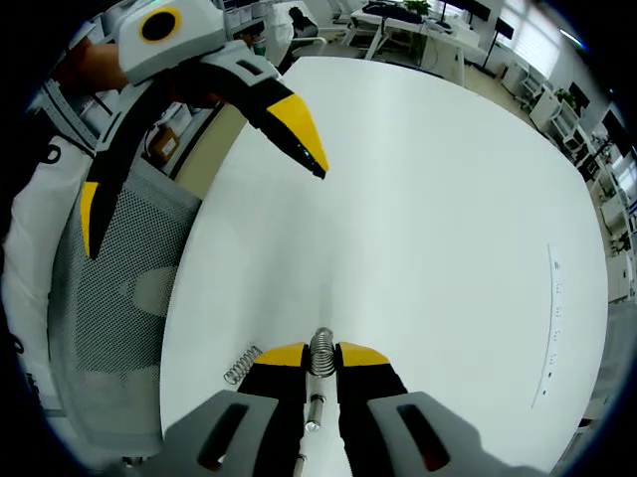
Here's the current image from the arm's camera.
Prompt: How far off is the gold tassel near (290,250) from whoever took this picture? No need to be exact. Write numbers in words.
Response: gold tassel not found

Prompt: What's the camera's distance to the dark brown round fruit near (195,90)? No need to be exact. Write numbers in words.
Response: not in frame

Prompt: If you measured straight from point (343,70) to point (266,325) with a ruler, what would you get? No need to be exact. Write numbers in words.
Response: twenty-one inches

